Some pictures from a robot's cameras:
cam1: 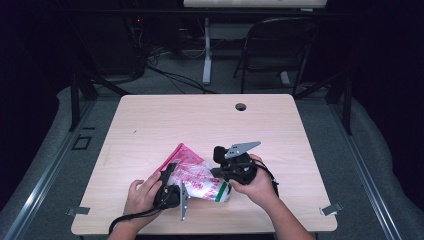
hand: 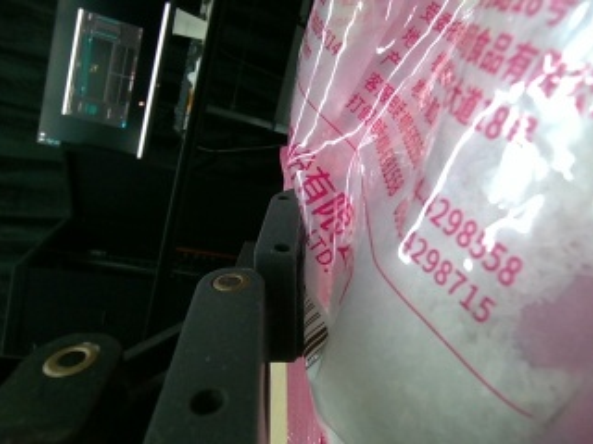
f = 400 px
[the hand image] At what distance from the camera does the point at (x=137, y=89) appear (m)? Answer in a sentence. Looking through the camera, the point at (x=137, y=89) is about 1.41 m away.
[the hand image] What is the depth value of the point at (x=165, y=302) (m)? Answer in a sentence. The camera's distance to the point at (x=165, y=302) comes out to 1.36 m.
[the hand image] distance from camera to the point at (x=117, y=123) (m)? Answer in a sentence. From where the picture was taken, the point at (x=117, y=123) is about 1.43 m away.
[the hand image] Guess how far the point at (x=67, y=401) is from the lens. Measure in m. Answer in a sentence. Relative to the camera, the point at (x=67, y=401) sits at a depth of 0.05 m.
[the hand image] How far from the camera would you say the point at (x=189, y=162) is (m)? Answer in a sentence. The range from the camera to the point at (x=189, y=162) is 1.12 m.
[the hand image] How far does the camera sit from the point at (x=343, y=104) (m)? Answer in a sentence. The point at (x=343, y=104) sits 0.11 m from the camera.
